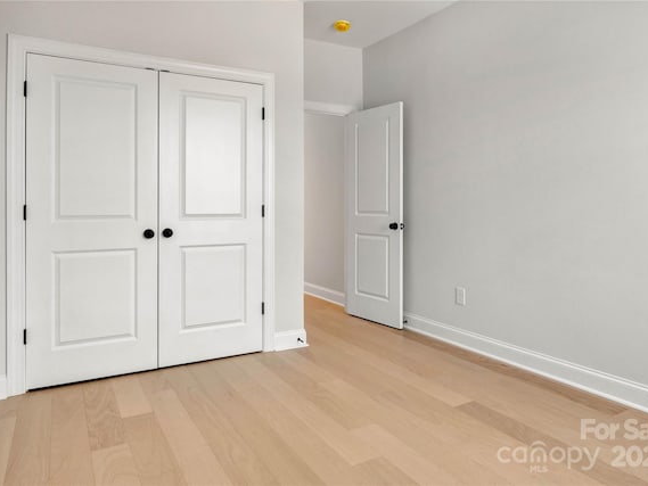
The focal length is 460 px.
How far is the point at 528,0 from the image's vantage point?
9.85 ft

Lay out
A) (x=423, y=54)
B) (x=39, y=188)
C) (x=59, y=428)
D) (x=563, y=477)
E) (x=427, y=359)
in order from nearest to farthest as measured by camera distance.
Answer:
1. (x=563, y=477)
2. (x=59, y=428)
3. (x=39, y=188)
4. (x=427, y=359)
5. (x=423, y=54)

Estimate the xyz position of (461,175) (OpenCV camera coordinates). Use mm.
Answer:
(1064, -519, 3550)

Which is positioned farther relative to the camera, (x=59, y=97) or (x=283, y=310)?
(x=283, y=310)

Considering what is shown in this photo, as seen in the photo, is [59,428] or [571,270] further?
[571,270]

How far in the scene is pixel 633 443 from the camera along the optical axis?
2.04 metres

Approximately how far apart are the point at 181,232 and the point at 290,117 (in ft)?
3.83

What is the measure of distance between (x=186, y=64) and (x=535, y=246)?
2.57 meters

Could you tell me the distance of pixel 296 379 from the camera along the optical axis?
282cm

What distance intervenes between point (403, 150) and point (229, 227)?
70.0 inches

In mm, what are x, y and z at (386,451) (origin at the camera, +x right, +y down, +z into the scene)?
(267, 888, 1966)

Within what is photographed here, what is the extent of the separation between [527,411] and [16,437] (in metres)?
2.45

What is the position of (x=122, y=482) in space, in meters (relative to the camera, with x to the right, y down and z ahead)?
(-0.76, 0.90, 1.76)

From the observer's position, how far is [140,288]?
9.67ft

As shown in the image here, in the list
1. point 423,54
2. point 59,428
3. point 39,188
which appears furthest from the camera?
point 423,54

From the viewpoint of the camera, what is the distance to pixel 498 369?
303cm

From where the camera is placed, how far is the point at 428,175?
12.7 feet

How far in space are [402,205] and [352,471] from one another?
102 inches

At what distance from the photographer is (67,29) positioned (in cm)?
271

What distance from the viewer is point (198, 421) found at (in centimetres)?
225

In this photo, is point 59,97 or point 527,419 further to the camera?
point 59,97

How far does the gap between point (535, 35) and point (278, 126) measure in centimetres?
182

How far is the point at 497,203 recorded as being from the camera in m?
3.26
